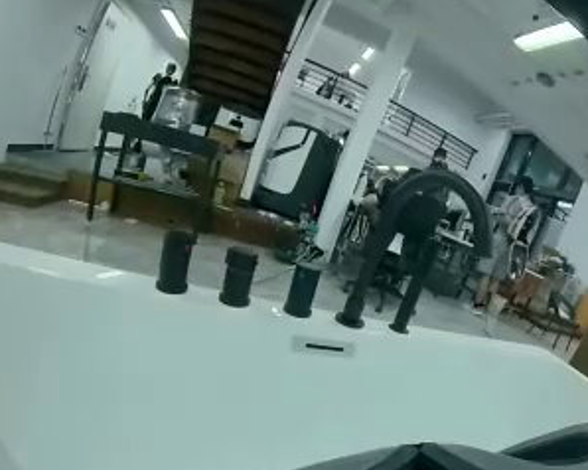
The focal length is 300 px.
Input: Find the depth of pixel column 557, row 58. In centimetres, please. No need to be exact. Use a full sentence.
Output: The estimated depth of pixel column 557, row 58 from the camera is 202 centimetres.
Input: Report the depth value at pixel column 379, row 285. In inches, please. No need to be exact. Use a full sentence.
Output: The estimated depth of pixel column 379, row 285 from the camera is 97 inches.
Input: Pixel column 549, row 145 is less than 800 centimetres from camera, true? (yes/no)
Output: yes
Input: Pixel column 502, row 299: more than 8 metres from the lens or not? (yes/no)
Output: no
